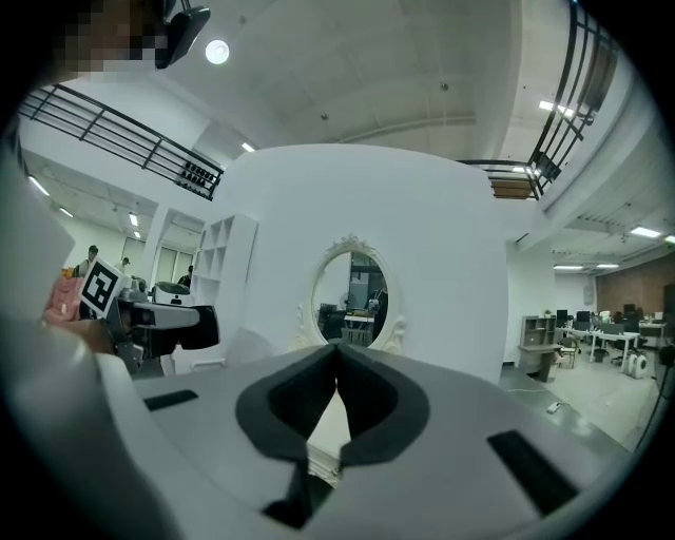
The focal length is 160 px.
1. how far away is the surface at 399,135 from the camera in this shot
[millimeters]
3843 mm
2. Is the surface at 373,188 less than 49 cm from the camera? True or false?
false
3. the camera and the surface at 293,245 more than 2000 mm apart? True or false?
false
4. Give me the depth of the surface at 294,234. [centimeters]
121.7 cm
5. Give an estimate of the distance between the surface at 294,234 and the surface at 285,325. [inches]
27.2 in
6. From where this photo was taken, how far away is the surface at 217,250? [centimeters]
137.0 cm
